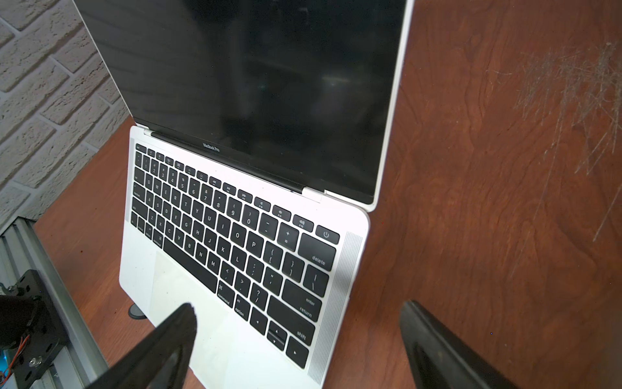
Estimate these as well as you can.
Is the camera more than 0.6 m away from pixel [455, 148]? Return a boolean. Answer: False
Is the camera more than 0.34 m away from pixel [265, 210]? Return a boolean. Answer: False
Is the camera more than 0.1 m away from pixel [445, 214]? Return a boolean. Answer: True
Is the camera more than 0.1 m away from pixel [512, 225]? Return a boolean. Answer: True
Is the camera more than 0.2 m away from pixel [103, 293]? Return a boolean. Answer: True
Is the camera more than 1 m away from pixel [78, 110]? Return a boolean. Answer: False
